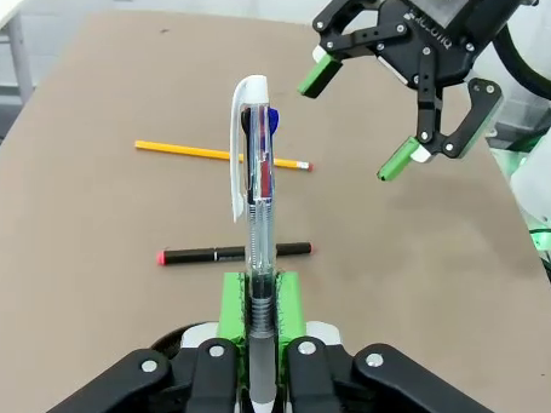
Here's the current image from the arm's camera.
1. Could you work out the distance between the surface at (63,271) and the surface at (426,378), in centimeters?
About 31.3 cm.
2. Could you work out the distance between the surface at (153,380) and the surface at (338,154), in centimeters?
About 39.8 cm.
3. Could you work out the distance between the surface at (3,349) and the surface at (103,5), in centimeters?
About 149.0 cm.
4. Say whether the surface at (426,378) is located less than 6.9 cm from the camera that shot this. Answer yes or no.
No
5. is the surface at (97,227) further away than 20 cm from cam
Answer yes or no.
Yes
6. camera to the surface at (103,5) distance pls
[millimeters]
1419 mm.
